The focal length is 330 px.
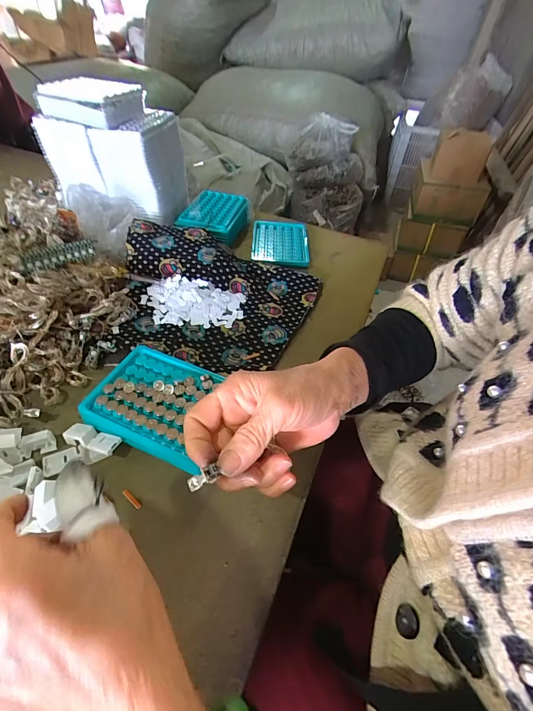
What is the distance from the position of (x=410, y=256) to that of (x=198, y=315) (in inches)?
62.94

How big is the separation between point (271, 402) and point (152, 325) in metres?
0.269

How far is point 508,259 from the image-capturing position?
0.256 meters

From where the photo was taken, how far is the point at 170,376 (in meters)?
0.352

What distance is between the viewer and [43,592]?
0.474 ft

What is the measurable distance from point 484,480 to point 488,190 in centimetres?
176.9

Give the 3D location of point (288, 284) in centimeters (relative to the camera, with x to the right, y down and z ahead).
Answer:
(3.4, -10.8, 50.4)

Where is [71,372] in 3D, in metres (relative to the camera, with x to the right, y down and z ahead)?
(-0.218, 0.019, 0.368)

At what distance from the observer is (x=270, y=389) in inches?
8.94

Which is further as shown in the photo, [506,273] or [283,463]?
[506,273]

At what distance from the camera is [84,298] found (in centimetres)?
42.7

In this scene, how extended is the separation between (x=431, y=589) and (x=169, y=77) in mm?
2496

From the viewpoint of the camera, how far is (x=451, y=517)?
19.4 centimetres

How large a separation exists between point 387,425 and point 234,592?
267mm

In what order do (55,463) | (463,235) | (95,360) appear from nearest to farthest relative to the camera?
(55,463) → (95,360) → (463,235)

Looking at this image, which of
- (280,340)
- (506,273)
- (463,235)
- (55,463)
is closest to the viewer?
(506,273)

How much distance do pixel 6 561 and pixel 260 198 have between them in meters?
1.696

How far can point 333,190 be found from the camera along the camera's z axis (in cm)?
159.8

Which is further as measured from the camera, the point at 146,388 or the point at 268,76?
the point at 268,76

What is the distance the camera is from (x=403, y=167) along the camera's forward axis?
2394 millimetres

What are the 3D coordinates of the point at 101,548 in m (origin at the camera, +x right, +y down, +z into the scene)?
(-0.085, 0.100, 0.171)

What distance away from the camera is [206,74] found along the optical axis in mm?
2171
